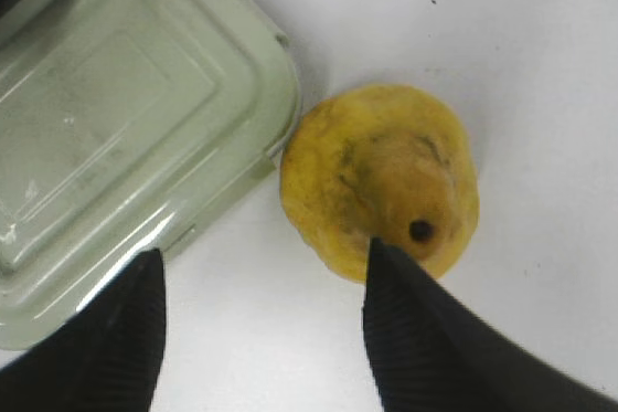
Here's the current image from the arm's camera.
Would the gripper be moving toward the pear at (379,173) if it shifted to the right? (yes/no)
yes
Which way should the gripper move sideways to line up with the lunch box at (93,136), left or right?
left
